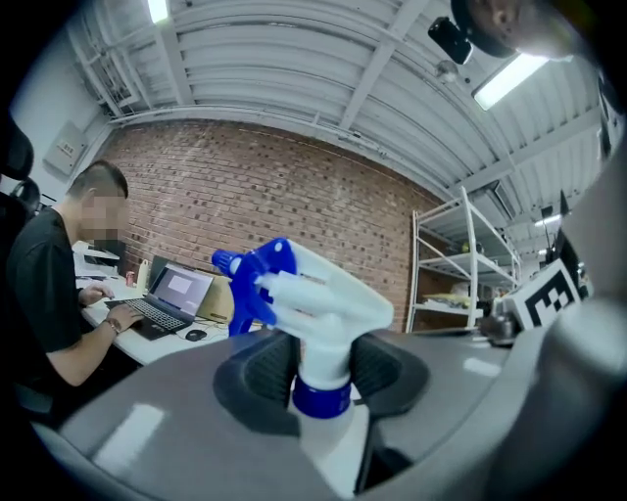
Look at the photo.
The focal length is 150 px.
What's the straight distance from pixel (247,142) over to pixel (401,230), in cm? Just the number.
172.4
What's the straight distance from pixel (343,188) over to pixel (263,217), in cm? Just the number.
75.5
What's the straight distance from pixel (384,217) over to pixel (200,153), in cm? Just the number.
184.7
How much distance separates the camera from pixel (200,153), in cm? Just the number.
101.0
From the camera, how far is pixel (384,217), in cm? Just the number.
133.7
Check whether pixel (263,217) lies at a greater depth than pixel (401,230). True or false?
False.
Camera distance of pixel (250,169), in cm? Just the number.
109.8
What's the z-distance of pixel (343,188) from the camera, in cm? Just the number.
127.7
